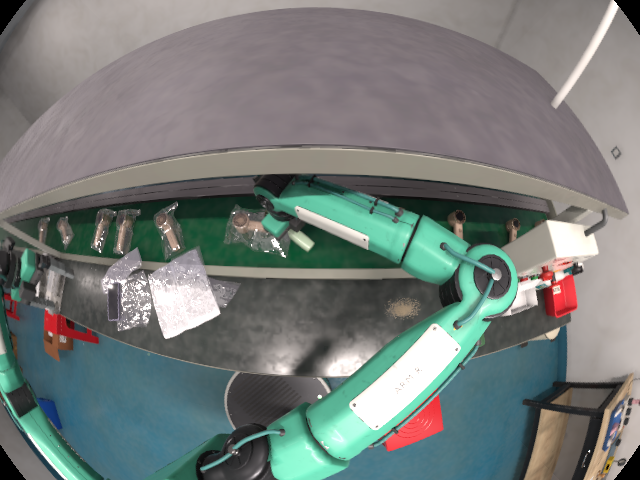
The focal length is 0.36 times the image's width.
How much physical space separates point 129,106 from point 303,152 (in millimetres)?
328

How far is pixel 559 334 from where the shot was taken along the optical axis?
3.832ft

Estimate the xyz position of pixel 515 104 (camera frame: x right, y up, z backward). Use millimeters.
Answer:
(347, 241, -248)

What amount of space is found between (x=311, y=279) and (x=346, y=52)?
22.98 inches

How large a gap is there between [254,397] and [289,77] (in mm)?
1246

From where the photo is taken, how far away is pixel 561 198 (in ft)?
0.688

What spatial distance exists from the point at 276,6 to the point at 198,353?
10.074 ft

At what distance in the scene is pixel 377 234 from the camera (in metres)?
0.303

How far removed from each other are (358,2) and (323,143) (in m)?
2.845

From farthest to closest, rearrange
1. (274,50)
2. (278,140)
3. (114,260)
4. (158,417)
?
(158,417)
(114,260)
(274,50)
(278,140)

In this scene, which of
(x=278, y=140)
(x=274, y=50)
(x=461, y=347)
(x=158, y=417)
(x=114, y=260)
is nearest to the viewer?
(x=278, y=140)

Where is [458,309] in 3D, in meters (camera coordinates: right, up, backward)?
(0.160, -0.080, -0.223)

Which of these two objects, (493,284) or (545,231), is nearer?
(493,284)

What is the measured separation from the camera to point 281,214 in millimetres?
440

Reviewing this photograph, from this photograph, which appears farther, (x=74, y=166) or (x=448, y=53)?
(x=448, y=53)

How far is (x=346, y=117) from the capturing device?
0.644 feet

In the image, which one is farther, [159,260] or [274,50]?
[159,260]

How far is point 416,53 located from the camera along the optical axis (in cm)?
28.0

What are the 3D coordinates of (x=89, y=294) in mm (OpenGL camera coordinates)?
(-1023, -242, -624)

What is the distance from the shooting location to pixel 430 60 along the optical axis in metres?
0.273

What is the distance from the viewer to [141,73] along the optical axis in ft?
0.944

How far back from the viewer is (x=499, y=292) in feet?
0.693

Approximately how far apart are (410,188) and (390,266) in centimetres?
31.5
